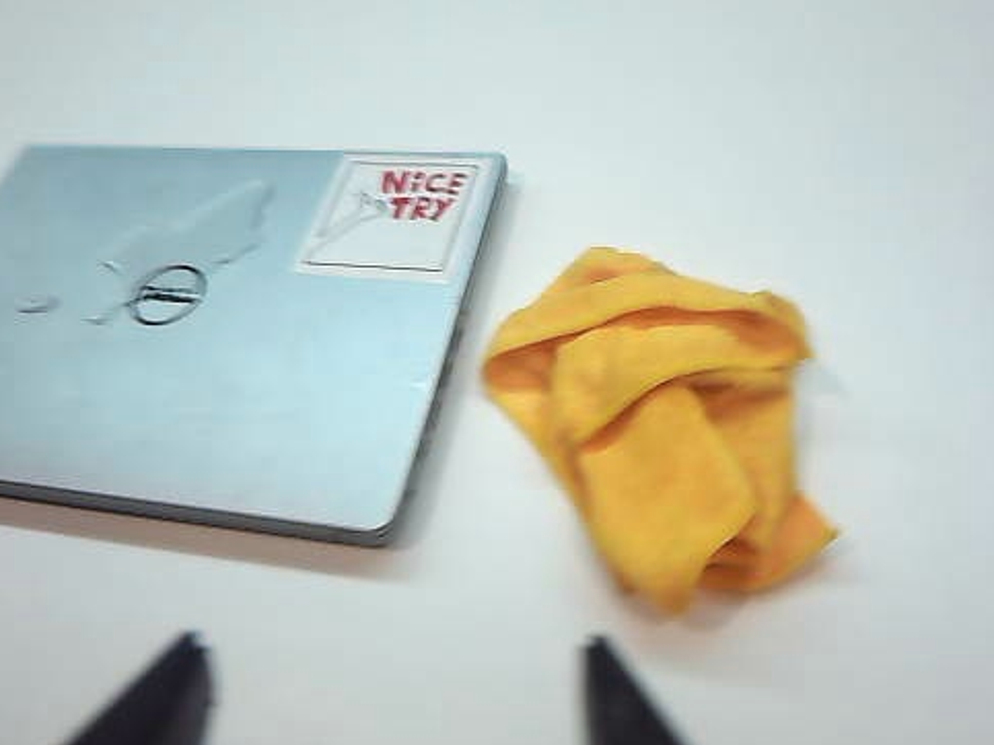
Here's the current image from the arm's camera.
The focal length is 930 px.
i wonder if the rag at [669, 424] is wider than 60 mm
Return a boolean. True
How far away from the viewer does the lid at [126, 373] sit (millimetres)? ~467 mm.
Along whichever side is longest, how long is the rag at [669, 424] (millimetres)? ~176 mm.
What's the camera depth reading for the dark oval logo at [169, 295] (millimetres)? ~495 mm.
